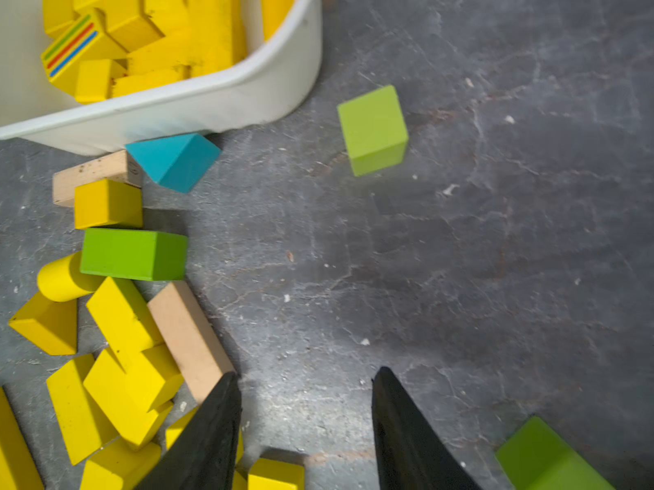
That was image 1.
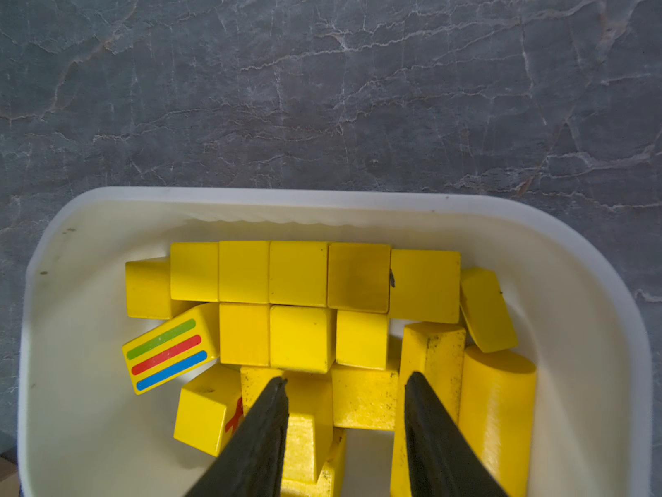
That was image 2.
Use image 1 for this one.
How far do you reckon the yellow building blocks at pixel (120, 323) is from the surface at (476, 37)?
~28.4 centimeters
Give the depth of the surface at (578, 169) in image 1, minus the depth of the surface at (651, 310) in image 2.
2.6 centimeters
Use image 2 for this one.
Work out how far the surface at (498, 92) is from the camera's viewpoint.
~14.5 centimeters
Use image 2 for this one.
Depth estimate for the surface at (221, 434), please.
~15.4 centimeters
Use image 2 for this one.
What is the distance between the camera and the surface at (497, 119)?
~14.5 centimeters
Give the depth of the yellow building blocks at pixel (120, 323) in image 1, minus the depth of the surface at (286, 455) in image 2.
4.2 centimeters
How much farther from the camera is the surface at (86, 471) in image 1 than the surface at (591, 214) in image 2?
2.5 centimeters
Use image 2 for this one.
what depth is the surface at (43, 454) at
~14.8 centimeters
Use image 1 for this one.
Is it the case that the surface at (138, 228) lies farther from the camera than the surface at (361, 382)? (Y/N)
Y
